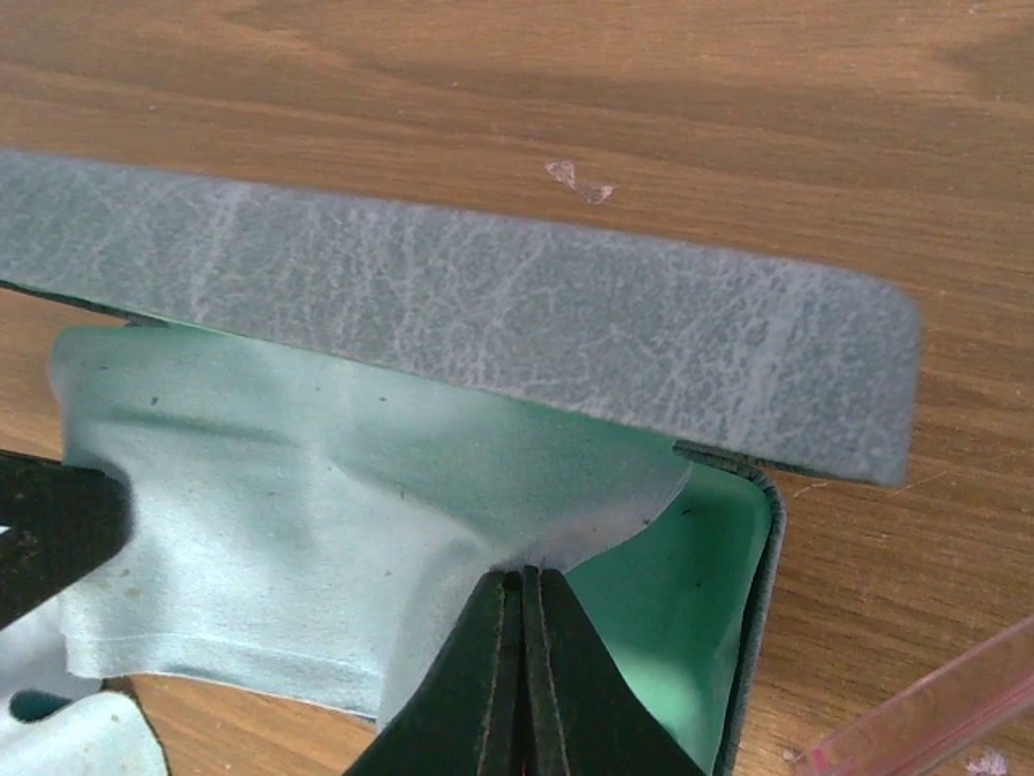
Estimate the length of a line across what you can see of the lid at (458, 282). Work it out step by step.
True span ≈ 1.6 cm
Opposite edges: (439, 379), (472, 213)
Apparent span = √((472 - 439)² + (379 - 213)²) = 169 px
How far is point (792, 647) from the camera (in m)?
0.118
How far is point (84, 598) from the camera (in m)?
0.111
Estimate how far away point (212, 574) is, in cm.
10.6
